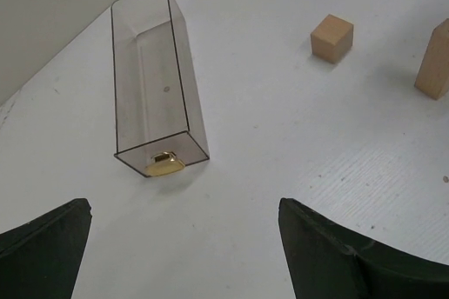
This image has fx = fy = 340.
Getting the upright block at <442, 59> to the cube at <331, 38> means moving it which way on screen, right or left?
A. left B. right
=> A.
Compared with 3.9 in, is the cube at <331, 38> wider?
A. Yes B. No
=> B.
